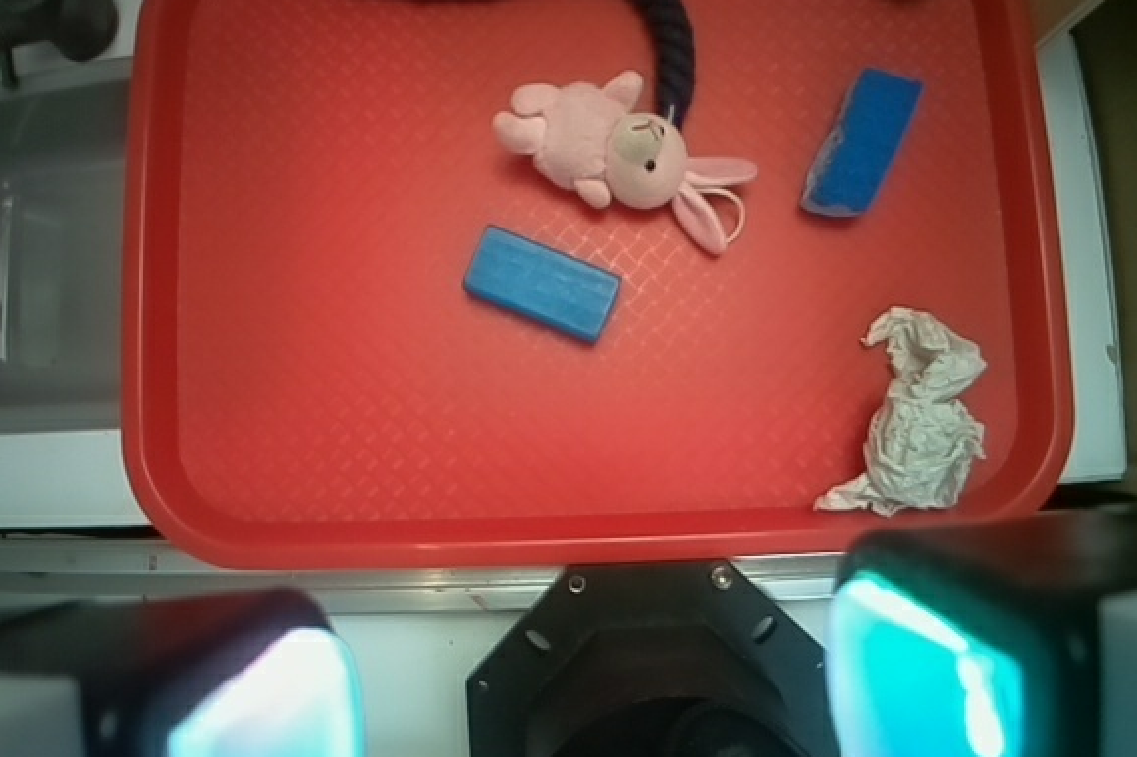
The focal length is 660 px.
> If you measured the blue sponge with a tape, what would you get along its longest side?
74mm
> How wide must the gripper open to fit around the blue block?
31mm
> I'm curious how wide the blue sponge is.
31mm
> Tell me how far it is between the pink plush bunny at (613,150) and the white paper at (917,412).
170mm
